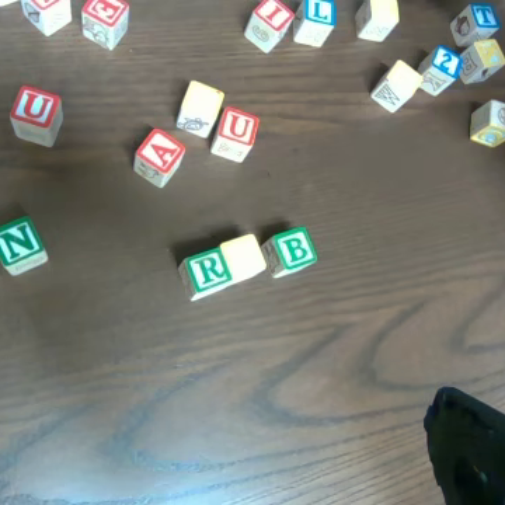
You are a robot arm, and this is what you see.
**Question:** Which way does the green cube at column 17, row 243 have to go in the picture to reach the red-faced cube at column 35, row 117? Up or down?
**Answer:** Up

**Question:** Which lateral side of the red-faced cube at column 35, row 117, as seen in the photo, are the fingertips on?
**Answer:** Right

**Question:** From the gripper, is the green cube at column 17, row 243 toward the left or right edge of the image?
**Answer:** Left

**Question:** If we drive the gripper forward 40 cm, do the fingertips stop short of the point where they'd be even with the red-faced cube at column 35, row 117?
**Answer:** No

